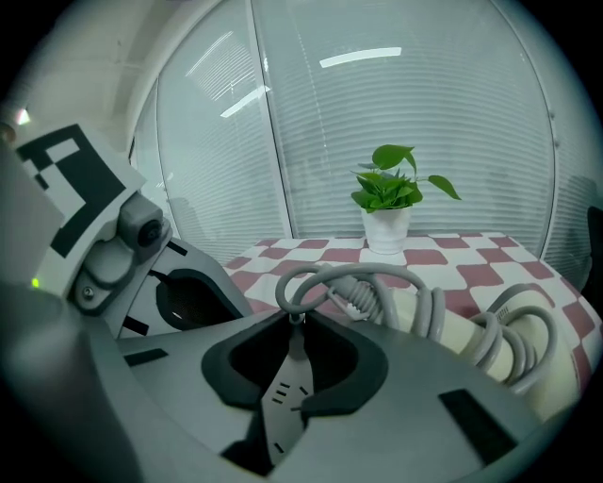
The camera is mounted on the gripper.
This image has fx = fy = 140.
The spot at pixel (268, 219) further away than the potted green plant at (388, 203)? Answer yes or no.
yes
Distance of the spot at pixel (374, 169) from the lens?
27.2 centimetres
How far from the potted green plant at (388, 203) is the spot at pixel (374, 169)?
10.3 centimetres
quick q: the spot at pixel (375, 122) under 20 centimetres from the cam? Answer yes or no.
no
